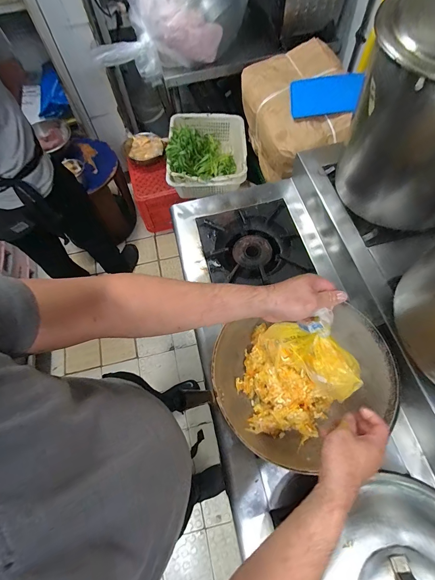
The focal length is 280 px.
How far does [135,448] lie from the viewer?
0.322 metres

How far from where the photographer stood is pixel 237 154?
1.515 metres

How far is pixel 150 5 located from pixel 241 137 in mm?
676

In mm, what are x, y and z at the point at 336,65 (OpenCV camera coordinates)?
(501, -945, 1229)

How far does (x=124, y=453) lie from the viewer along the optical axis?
0.303 metres

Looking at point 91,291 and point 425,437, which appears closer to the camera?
point 91,291

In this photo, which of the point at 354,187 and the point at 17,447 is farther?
the point at 354,187

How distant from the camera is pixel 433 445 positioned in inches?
25.50

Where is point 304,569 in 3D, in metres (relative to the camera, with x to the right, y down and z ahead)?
(0.104, 0.335, 0.328)

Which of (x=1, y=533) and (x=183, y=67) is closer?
(x=1, y=533)

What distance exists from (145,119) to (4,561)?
2.757m

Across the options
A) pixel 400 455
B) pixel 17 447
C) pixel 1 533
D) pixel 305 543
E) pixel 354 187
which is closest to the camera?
pixel 1 533

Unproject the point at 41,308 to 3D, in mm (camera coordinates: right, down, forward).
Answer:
(-192, 21, 306)

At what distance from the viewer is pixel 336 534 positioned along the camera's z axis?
1.160ft

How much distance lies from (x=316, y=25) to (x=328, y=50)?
0.337m

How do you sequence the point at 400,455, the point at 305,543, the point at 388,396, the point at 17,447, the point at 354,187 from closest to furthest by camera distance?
the point at 17,447, the point at 305,543, the point at 388,396, the point at 400,455, the point at 354,187

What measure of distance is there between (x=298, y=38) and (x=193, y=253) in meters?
1.364

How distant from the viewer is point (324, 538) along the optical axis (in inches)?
13.79

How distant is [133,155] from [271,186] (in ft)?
4.581

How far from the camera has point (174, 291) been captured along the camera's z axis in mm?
412

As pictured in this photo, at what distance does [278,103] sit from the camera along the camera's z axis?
1168mm

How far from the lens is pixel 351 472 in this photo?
388 mm

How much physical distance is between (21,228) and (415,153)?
1283 millimetres
